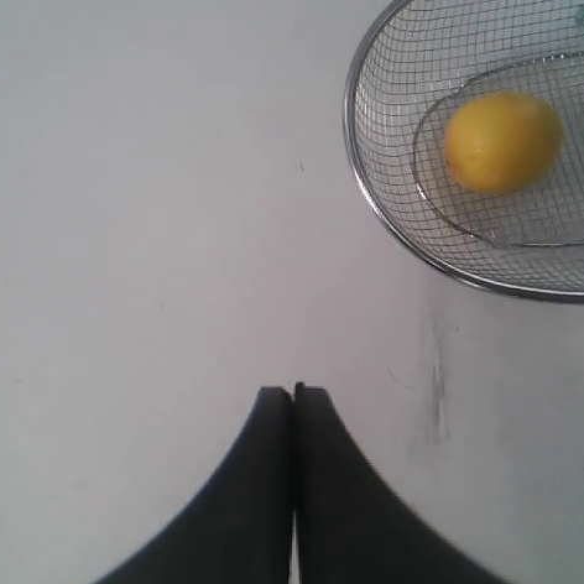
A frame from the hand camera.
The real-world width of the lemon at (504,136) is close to 0.06 m.
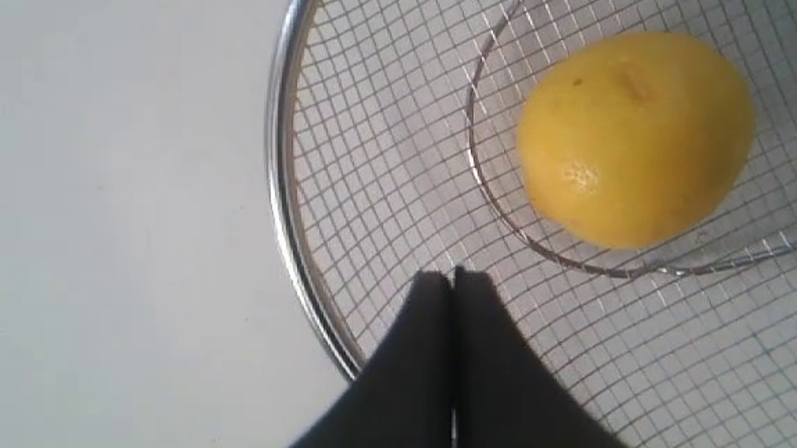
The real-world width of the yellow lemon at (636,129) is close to 0.06 m.
